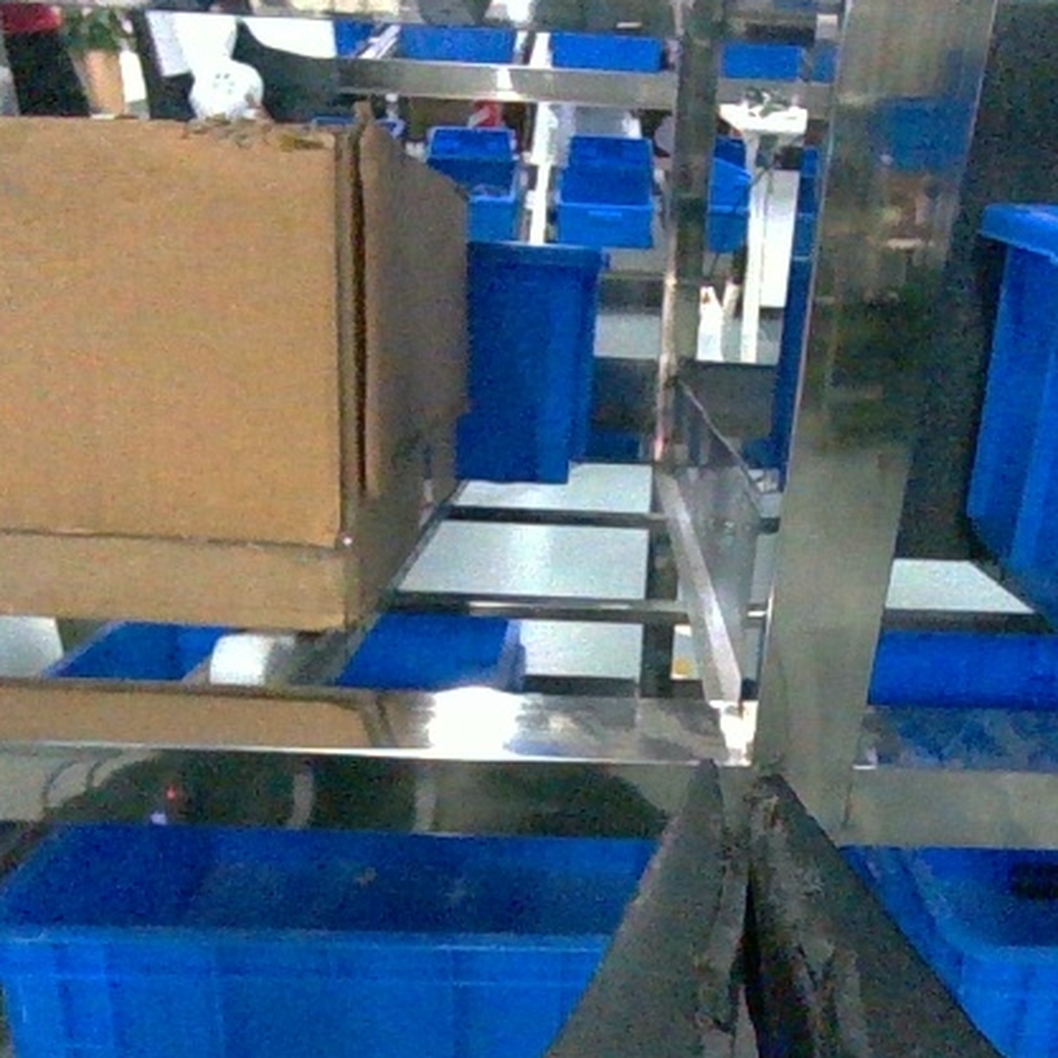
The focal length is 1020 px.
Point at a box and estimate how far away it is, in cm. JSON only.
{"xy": [145, 369], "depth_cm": 37.5}
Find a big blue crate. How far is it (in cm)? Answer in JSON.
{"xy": [211, 985], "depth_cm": 59.2}
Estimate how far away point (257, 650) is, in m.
0.466
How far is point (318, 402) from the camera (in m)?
0.379
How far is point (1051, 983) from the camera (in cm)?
56.8
